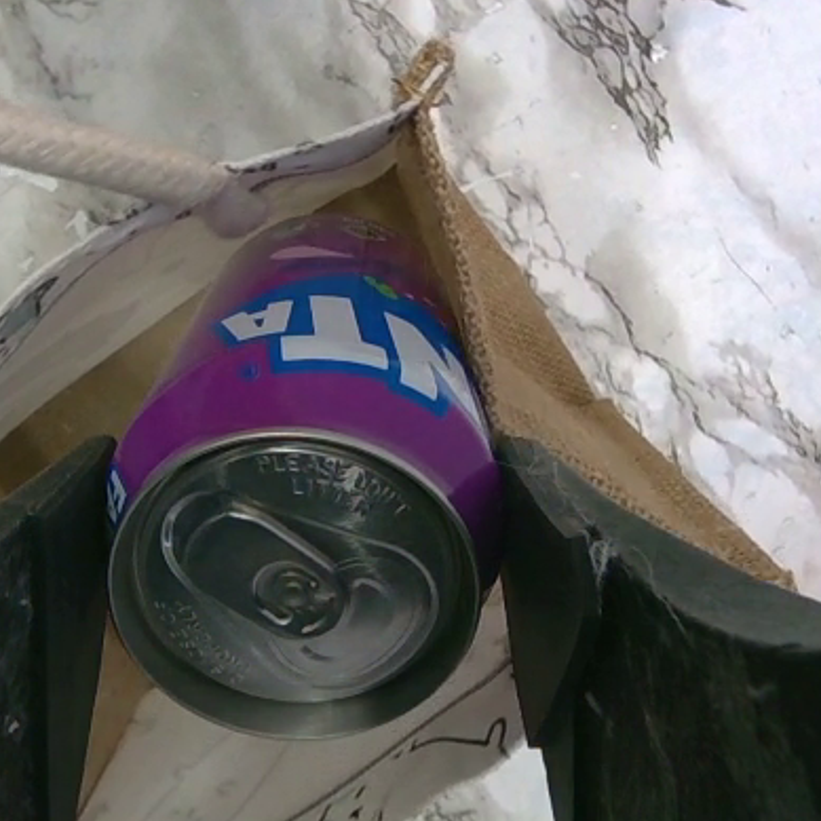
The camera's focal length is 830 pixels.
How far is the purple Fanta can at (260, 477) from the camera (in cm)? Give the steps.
Actual span ≈ 5.7 cm
Edge pixels: (110, 481), (496, 471)
Apparent span = √((496 - 110)² + (481 - 471)²) = 386 px
Depth = focal length × actual span / apparent span = 830 × 5.7 / 386 = 12.3 cm
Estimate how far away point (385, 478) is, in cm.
11.2
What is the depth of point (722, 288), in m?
0.30
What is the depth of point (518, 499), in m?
0.12
